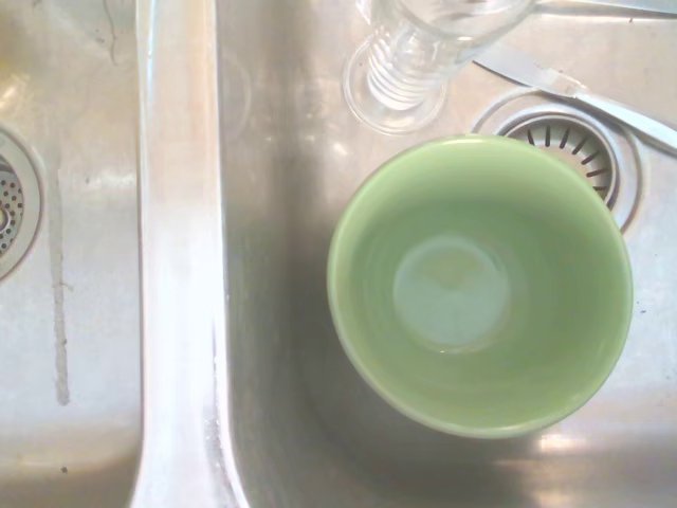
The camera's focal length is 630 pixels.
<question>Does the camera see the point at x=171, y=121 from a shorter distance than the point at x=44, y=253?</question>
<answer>Yes.</answer>
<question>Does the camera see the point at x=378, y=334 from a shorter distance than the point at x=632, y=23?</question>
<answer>Yes.</answer>
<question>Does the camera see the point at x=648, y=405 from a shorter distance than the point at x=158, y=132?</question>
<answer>No.</answer>
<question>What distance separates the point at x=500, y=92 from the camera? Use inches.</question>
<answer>16.8 inches.</answer>
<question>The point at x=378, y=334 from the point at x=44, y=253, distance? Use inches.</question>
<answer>8.9 inches.</answer>
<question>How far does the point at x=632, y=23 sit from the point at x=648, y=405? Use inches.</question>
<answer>10.0 inches.</answer>
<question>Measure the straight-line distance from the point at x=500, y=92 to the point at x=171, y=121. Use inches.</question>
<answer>10.5 inches.</answer>
